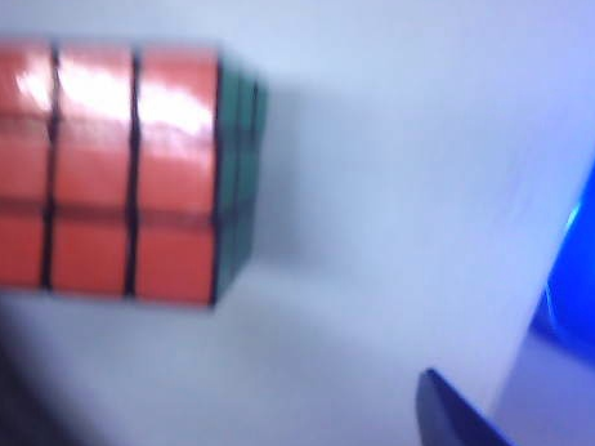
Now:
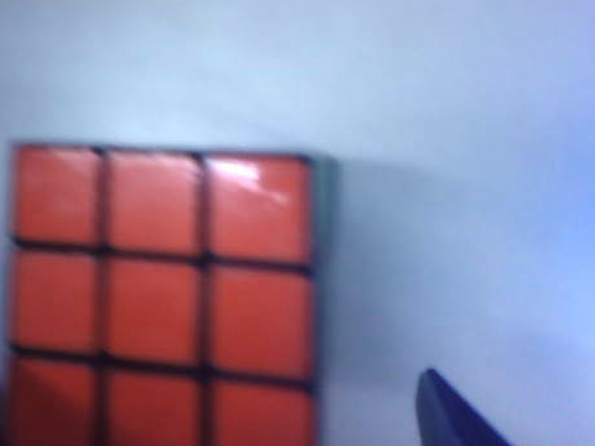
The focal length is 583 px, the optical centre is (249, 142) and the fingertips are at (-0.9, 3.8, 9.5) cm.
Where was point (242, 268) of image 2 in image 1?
[166, 134]
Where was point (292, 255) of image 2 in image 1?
[207, 124]
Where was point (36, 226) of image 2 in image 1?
out of view
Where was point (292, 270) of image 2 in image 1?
[207, 135]
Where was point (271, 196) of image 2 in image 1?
[191, 78]
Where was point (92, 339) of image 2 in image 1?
[41, 191]
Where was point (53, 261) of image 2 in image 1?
[11, 128]
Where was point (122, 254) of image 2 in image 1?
[69, 123]
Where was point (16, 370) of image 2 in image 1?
out of view
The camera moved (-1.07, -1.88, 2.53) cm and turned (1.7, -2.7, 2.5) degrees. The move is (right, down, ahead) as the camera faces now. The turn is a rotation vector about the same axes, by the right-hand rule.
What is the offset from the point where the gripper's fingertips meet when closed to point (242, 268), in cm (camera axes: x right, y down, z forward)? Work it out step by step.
Same point in image 1: (166, 134)
Lens distortion: small
With the camera's turn undone = (166, 134) rotated by (-1.7, 2.7, -2.5) degrees = (194, 154)
Shift in y = 154 - 268 = -114 px
Pixels from centre = 154 - 142 = 12 px
Depth = (focal length * move down - pixels from centre * move ahead) / shift = (583 * (-1.88) - 12 * 2.53) / (-114) = (-1096.04 - 30.36) / (-114) = -1126.4 / (-114) = 9.9 cm
Right of the camera = (x - centre x) * depth / focal length = (242 - 249) * 9.9 / 583 = -0.1 cm
Down from the camera = (y - centre y) * depth / focal length = (268 - 142) * 9.9 / 583 = 2.1 cm
From the fingertips = (right, down, depth) - fingertips = (-0.1, 2.1, 9.9) - (-0.9, 3.8, 9.5) = (0.8, -1.7, 0.4) cm
Between the fingers? maybe
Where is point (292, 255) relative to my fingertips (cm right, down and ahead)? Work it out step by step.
Same point in image 1: (207, 124)
Lens distortion: small
With the camera's turn undone = (207, 124) rotated by (-1.7, 2.7, -2.5) degrees = (234, 143)
Shift in y = 143 - 255 = -112 px
Pixels from centre = 143 - 142 = 1 px
Depth = (focal length * move down - pixels from centre * move ahead) / shift = (583 * (-1.88) - 1 * 2.53) / (-112) = (-1096.04 - 2.53) / (-112) = -1098.57 / (-112) = 9.8 cm
Right of the camera = (x - centre x) * depth / focal length = (292 - 249) * 9.8 / 583 = 0.7 cm
Down from the camera = (y - centre y) * depth / focal length = (255 - 142) * 9.8 / 583 = 1.9 cm
From the fingertips = (right, down, depth) - fingertips = (0.7, 1.9, 9.8) - (-0.9, 3.8, 9.5) = (1.6, -1.9, 0.3) cm
Between the fingers? maybe
